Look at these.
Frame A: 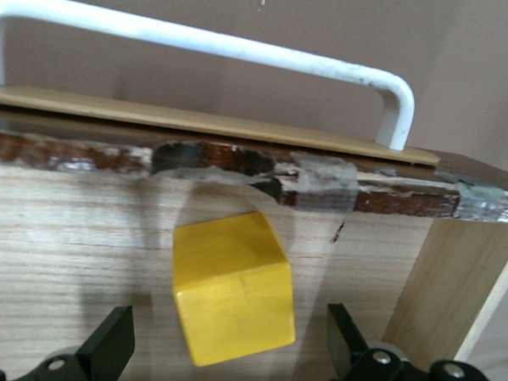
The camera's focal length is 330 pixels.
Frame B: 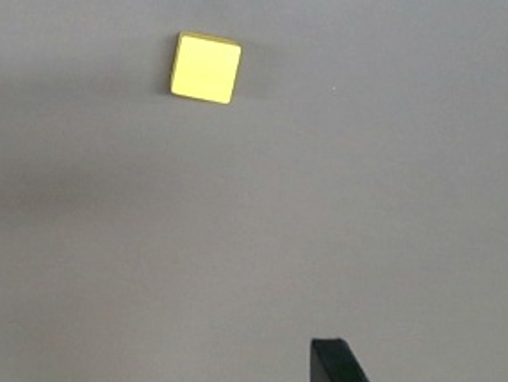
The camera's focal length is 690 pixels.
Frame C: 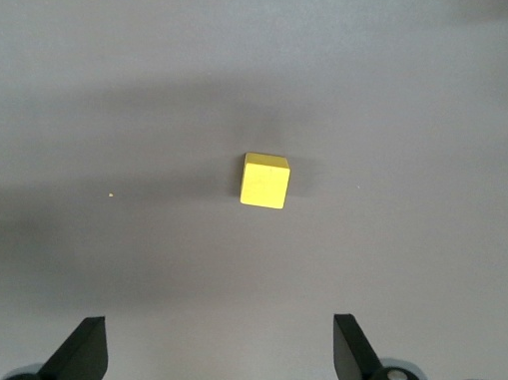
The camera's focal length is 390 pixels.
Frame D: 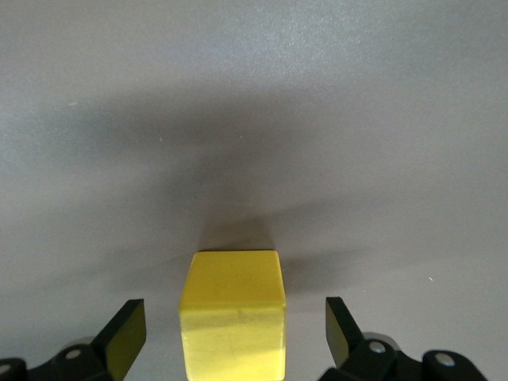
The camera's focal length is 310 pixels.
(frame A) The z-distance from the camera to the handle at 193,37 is 11 cm.
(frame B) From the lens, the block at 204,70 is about 56 cm away.
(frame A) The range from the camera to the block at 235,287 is 13 cm.
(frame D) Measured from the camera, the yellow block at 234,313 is 14 cm away.
